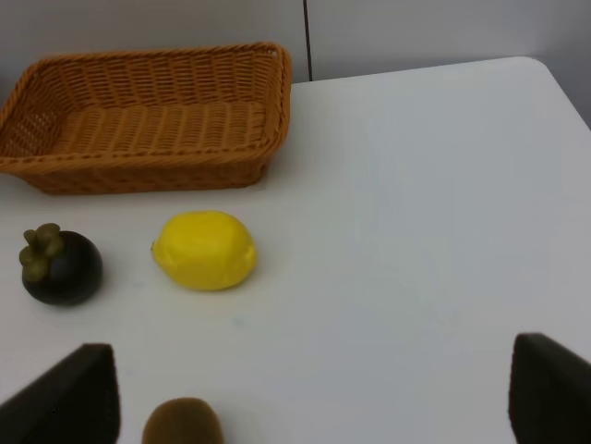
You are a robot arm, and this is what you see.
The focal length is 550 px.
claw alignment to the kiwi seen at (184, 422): left: 71 mm; down: 170 mm
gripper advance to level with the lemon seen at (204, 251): 296 mm
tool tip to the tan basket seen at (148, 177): 434 mm
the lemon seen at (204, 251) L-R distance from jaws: left: 73 mm
